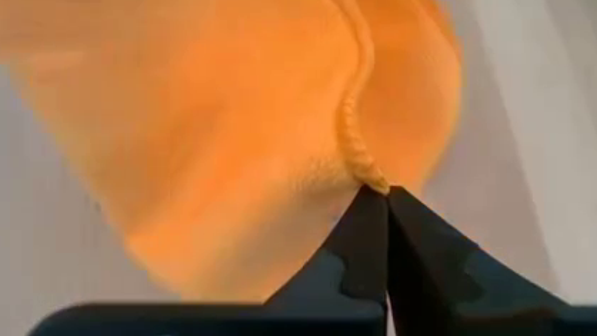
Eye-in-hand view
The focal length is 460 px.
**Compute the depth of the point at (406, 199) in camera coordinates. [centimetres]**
9.9 centimetres.

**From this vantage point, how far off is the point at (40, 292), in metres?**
0.222 metres.

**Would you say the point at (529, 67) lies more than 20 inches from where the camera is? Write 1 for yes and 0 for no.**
0

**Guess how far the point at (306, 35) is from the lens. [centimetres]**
15.8 centimetres.

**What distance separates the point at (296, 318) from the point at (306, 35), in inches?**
5.3 inches.

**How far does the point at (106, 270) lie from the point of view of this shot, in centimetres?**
22.4 centimetres.

